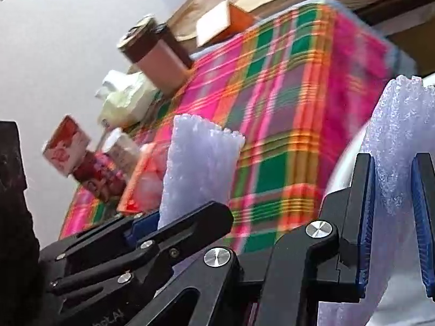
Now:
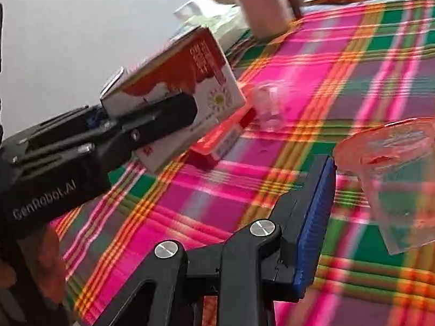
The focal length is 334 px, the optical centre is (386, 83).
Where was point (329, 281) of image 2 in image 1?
hidden
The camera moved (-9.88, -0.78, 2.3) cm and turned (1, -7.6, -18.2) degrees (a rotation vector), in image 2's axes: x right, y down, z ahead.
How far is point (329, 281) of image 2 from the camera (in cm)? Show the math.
Same point in image 1: hidden, so can't triangulate
Depth ≈ 18.1 cm
